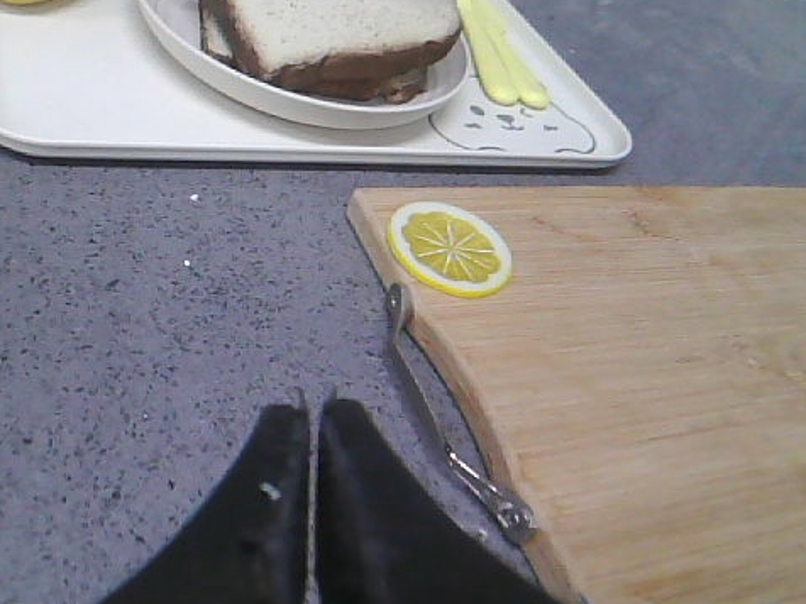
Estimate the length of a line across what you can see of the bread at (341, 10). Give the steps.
True size ≈ 14.1 cm
Edges: (202, 10), (456, 10)
Size in the image = 456 − 202 = 254 px
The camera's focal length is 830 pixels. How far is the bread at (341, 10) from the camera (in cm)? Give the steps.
Depth = focal length × true size ÷ size in the image = 830 × 14.1 ÷ 254 = 46.1 cm
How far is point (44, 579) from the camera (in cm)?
23.7
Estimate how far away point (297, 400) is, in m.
0.307
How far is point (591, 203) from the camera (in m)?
0.435
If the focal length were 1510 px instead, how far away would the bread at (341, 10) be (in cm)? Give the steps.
Depth = focal length × true size ÷ size in the image = 1510 × 14.1 ÷ 254 = 83.8 cm
